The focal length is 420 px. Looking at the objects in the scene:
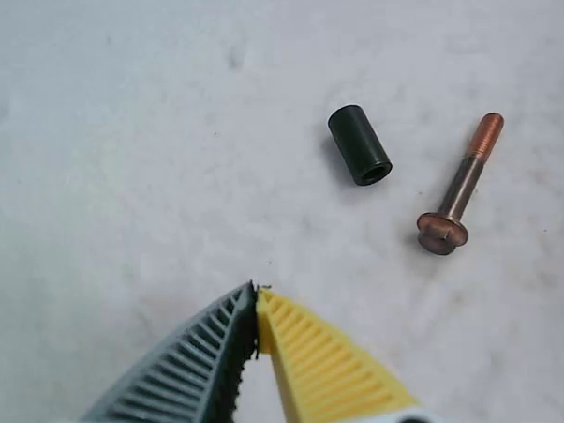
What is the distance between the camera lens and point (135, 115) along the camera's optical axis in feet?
0.773

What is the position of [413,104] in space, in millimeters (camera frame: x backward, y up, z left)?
(-215, 54, -67)

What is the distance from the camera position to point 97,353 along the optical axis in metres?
0.179

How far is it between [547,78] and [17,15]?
32.8cm

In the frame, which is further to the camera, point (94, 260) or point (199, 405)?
point (94, 260)

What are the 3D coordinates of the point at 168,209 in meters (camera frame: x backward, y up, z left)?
(-0.206, 0.001, 0.056)

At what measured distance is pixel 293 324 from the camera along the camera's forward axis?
0.112 meters

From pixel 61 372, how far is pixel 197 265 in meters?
0.071

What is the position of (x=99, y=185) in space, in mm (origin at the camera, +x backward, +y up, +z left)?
(-218, 13, 93)

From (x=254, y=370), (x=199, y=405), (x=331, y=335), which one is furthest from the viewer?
(x=254, y=370)

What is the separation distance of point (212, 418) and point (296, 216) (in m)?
0.121

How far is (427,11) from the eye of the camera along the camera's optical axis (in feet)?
0.795

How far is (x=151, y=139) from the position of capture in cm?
22.7

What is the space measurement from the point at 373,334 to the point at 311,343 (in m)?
0.074

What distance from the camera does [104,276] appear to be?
19.5cm

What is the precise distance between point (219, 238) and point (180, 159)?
0.051m

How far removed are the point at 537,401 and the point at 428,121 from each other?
0.129 metres

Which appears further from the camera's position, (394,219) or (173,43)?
(173,43)

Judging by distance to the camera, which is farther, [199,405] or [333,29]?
[333,29]

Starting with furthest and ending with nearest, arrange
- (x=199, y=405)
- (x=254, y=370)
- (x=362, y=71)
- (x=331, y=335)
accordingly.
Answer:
(x=362, y=71) > (x=254, y=370) > (x=331, y=335) > (x=199, y=405)

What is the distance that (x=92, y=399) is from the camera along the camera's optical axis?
6.75 inches

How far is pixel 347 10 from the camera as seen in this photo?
9.88 inches

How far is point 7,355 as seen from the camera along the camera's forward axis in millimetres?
183
